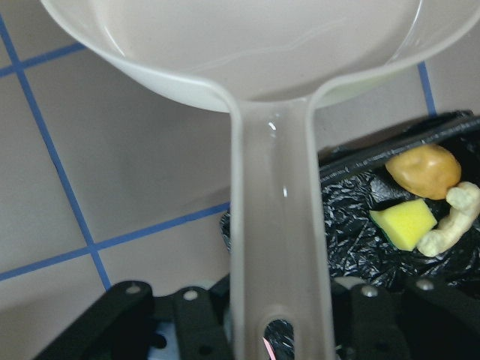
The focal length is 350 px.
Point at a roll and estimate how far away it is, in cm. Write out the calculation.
Pixel: (427, 169)
Endpoints: (406, 150), (447, 191)
Span in pixels = sqrt((447 - 406)^2 + (191 - 150)^2) = 58 px
True span: about 6.9 cm
Distance from the camera = focal length * true span / span in pixels = 350 * 6.9 / 58 = 41.6 cm
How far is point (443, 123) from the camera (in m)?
0.423
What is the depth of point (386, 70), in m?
0.134
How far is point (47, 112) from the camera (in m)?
0.426
